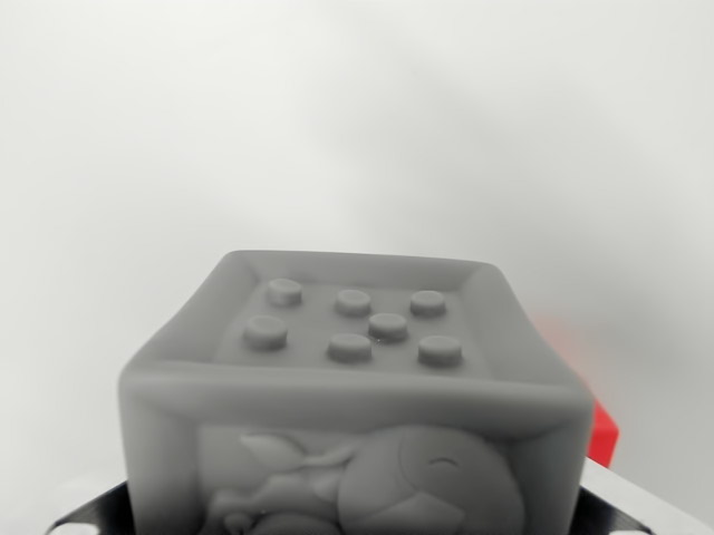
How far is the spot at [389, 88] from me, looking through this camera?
243 mm
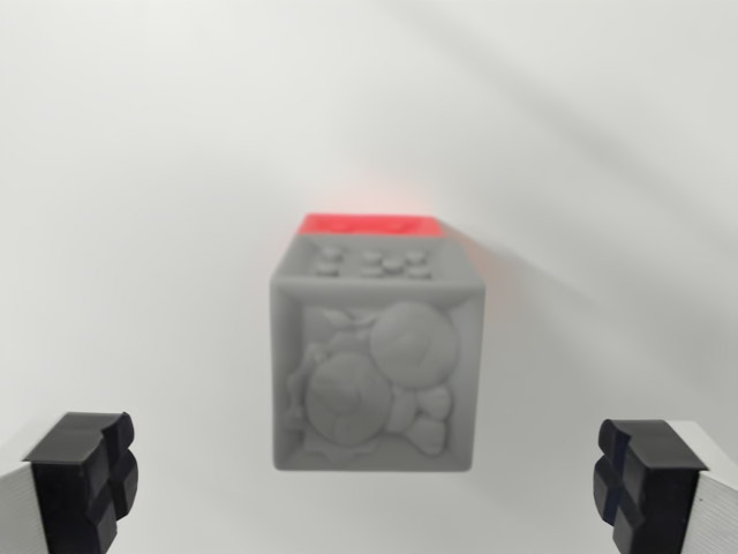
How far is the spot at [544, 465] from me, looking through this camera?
276 mm
